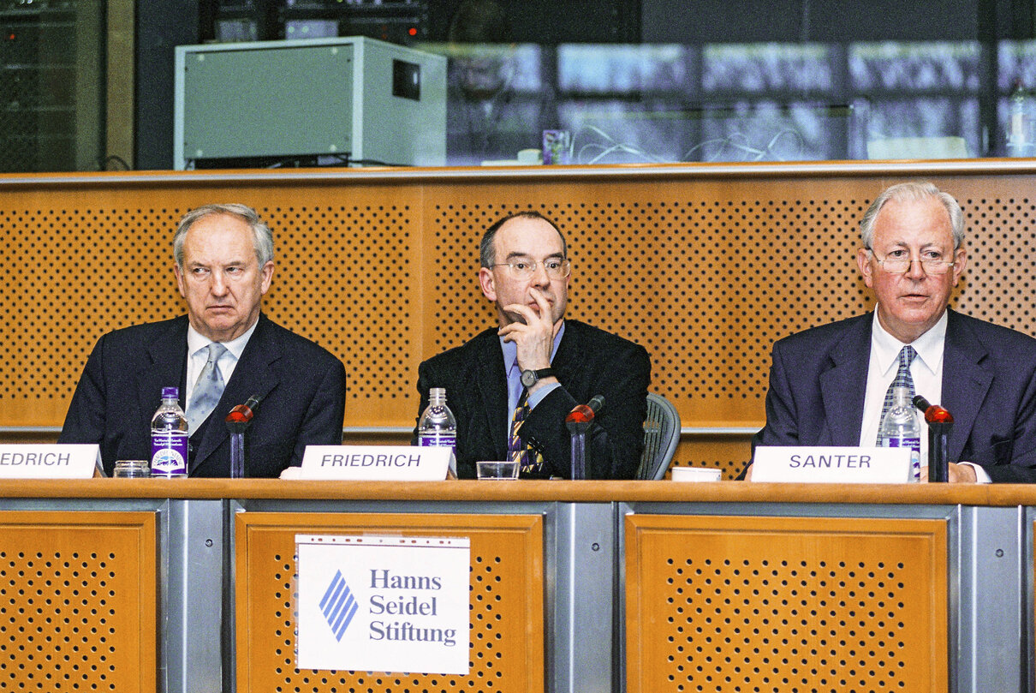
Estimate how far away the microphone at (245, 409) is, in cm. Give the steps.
Edge pixels: (257, 394), (234, 423)
Physical size parallel to the image plane: about 7.1 cm
Size in the image = sqrt((257 - 234)^2 + (423 - 394)^2) = 37 px
Focal length: about 2360 px
Depth = focal length * physical size / size in the image = 2360 * 7.1 / 37 = 452.9 cm
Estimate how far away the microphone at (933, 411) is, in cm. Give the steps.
Edge pixels: (912, 400), (953, 423)
Physical size parallel to the image plane: about 7.9 cm
Size in the image = sqrt((953 - 912)^2 + (423 - 400)^2) = 47 px
Depth = focal length * physical size / size in the image = 2360 * 7.9 / 47 = 396.7 cm
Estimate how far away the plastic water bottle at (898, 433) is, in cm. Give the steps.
Edge pixels: (908, 388), (908, 480)
Physical size parallel to the image plane: about 18.7 cm
Size in the image = 480 - 388 = 92 px
Depth = focal length * physical size / size in the image = 2360 * 18.7 / 92 = 479.7 cm
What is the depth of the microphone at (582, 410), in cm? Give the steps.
Edge pixels: (565, 422), (605, 400)
Physical size parallel to the image plane: about 8.3 cm
Size in the image = sqrt((605 - 565)^2 + (422 - 400)^2) = 46 px
Depth = focal length * physical size / size in the image = 2360 * 8.3 / 46 = 425.8 cm
